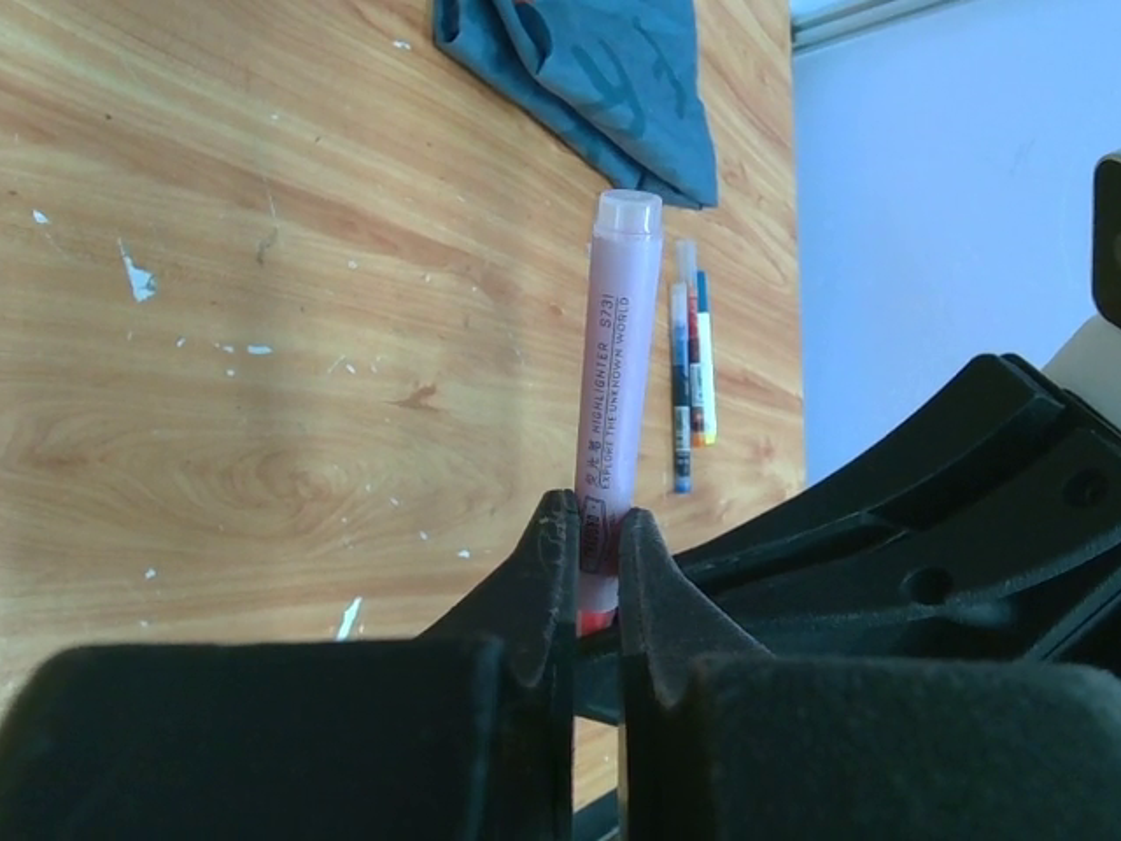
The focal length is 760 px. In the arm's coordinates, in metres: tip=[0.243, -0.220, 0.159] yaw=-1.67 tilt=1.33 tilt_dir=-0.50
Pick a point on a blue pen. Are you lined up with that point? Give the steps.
Blue pen: pixel (676, 288)
Going straight down, the gripper lands at: (185, 542)
Error right in the picture ≈ 0.301 m
Error up in the picture ≈ 0.197 m
Picture right, in the arm's axes = (cos(yaw), sin(yaw)) = (cos(-1.67), sin(-1.67)) = (-0.099, -0.995)
Picture up, in the arm's axes = (-sin(yaw), cos(yaw)) = (0.995, -0.099)
Move = error right × picture right + error up × picture up = 0.301 × (-0.099, -0.995) + 0.197 × (0.995, -0.099) = (0.166, -0.319) m
Goal = tip + move = (0.243, -0.220) + (0.166, -0.319) = (0.409, -0.539) m
Distance to move = √(0.166² + (-0.319)²) = 0.360 m
Lined up (within 0.02 m)? 0.360 ≥ 0.02, so no
